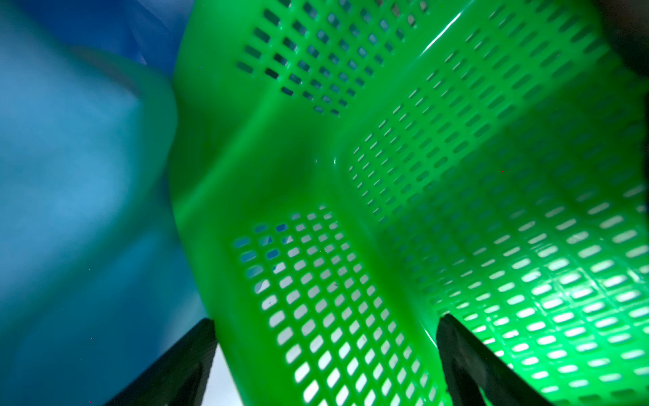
Question: Gripper-to-green basket at pixel x=406, y=164 alignment offset, please.
1. left by 5.5 cm / up by 3.9 cm
2. left by 5.5 cm / down by 3.9 cm
3. right by 5.5 cm / up by 3.9 cm
4. right by 5.5 cm / down by 3.9 cm
Answer: 3

Question: How far to go forward till I'm level with the green basket at pixel x=406, y=164?
1. 8.2 cm
2. 17.3 cm
3. 25.2 cm
4. 11.9 cm
Answer: 1

